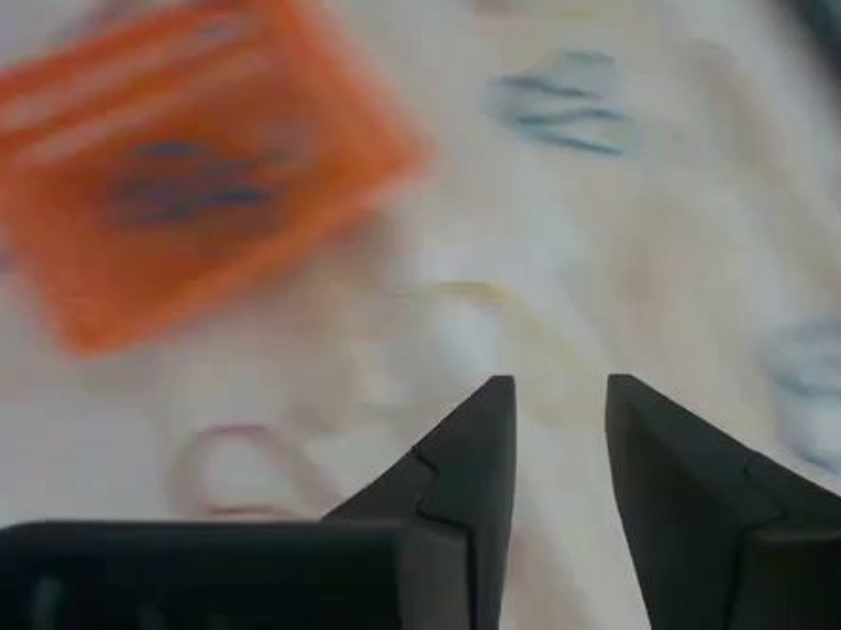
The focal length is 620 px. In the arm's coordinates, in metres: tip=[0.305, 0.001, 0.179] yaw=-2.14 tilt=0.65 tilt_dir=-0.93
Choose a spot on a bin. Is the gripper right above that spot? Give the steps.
Bin: pixel (160, 147)
Spot straight below the gripper: (418, 429)
Offset right in the picture ≈ -0.130 m
Offset up in the picture ≈ 0.131 m
Picture right, in the arm's axes = (cos(yaw), sin(yaw)) = (cos(-2.14), sin(-2.14)) = (-0.539, -0.842)
Picture up, in the arm's axes = (-sin(yaw), cos(yaw)) = (0.842, -0.539)
Move = offset right * picture right + offset up * picture up = -0.130 * (-0.539, -0.842) + 0.131 * (0.842, -0.539) = (0.180, 0.039) m
Target = tip + move = (0.305, 0.001) + (0.180, 0.039) = (0.485, 0.040) m
Distance to move = sqrt(0.180^2 + 0.039^2) = 0.184 m
Lined up (within 0.02 m)? 0.184 >= 0.02, so no
